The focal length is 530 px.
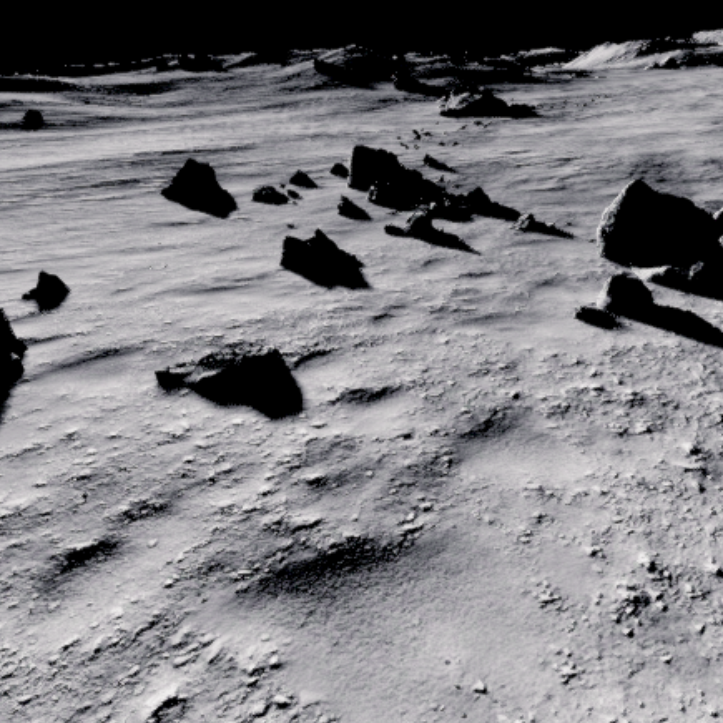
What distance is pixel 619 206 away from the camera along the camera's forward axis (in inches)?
310

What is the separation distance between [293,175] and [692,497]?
19.2 m

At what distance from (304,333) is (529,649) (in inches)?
171

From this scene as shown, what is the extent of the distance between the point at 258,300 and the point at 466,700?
5924mm

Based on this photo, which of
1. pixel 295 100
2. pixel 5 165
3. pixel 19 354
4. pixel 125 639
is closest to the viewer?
pixel 125 639

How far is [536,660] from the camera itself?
7.99 feet

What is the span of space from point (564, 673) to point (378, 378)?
10.0 feet

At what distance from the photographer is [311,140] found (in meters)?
30.9

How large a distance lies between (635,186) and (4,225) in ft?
48.2

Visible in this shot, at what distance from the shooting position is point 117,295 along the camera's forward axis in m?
8.06

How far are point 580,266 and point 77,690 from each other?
315 inches

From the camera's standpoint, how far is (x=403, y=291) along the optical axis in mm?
7559

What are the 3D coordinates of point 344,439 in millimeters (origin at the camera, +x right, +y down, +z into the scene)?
(-103, 564, 4149)

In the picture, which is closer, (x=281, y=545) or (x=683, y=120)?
(x=281, y=545)

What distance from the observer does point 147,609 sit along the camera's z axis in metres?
2.87

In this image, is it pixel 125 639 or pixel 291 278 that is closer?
pixel 125 639

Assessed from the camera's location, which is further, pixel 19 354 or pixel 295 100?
pixel 295 100

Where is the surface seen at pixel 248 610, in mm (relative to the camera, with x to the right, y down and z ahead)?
(-519, 1172, 2805)

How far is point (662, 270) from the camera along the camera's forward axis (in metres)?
7.24

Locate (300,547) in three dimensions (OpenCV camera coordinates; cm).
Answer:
(-32, 101, 316)

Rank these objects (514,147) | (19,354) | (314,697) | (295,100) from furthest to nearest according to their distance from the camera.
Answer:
(295,100) → (514,147) → (19,354) → (314,697)

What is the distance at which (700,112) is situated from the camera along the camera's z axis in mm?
31310

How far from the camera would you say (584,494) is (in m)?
3.38
